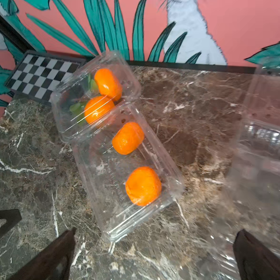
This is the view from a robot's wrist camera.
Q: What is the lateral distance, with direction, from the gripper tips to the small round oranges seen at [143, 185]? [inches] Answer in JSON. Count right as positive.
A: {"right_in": -0.7}
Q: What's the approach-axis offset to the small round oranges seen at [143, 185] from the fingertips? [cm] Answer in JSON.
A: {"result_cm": 12.8}
